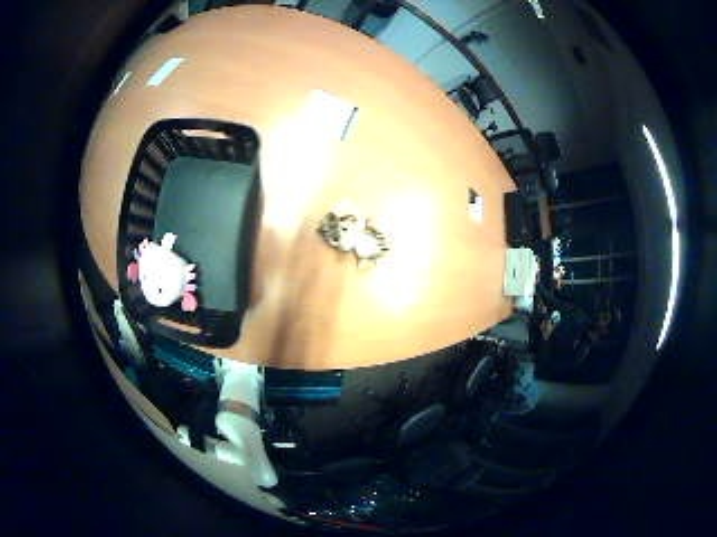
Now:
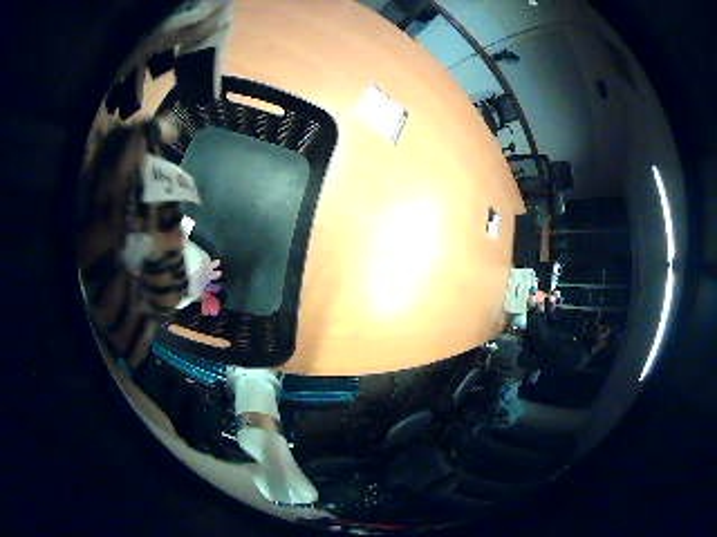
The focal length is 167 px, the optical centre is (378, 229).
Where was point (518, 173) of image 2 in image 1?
[507, 153]
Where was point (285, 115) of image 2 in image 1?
[226, 137]
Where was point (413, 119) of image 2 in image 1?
[364, 114]
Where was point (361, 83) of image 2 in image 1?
[308, 90]
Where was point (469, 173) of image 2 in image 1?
[438, 157]
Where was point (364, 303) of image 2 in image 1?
[327, 297]
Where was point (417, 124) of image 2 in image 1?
[372, 118]
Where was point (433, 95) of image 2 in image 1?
[389, 85]
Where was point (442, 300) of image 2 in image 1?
[421, 290]
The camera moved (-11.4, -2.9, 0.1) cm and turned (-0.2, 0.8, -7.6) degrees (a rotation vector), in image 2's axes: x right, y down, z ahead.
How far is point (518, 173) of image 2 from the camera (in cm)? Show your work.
In image 1: (507, 153)
Lens distortion: too large to triangulate
Depth ≈ 237.1 cm
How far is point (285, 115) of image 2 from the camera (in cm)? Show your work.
In image 1: (226, 137)
Lens distortion: too large to triangulate
Depth ≈ 20.4 cm
